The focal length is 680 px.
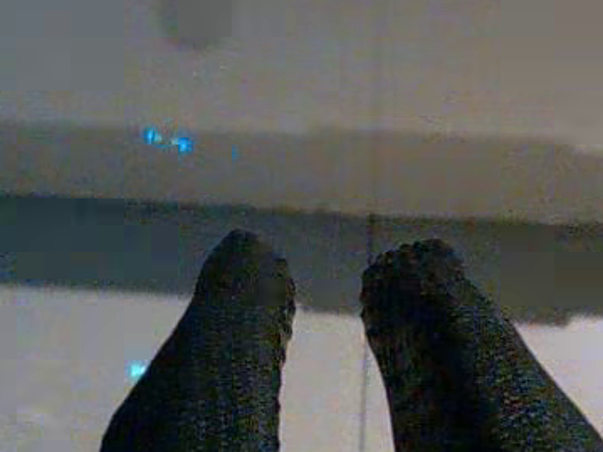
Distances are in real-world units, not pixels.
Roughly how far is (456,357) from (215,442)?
0.028 metres

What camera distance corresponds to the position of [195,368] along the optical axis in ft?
0.223

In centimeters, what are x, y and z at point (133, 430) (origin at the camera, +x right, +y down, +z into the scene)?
(-1.6, 2.0, 6.4)

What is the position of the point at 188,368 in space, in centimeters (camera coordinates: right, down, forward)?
(-1.1, 1.4, 6.8)

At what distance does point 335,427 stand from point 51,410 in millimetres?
264

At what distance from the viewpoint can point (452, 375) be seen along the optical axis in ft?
0.236

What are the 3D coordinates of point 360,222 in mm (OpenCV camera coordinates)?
(56, -4, 645)

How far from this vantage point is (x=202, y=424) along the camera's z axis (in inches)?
2.48

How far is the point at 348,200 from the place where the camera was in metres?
0.537

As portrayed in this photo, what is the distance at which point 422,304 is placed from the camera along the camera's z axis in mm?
84

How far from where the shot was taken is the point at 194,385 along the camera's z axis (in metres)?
0.066

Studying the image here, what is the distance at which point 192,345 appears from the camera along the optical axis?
0.071 meters

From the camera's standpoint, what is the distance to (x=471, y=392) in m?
0.069

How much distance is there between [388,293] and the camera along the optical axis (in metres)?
0.094
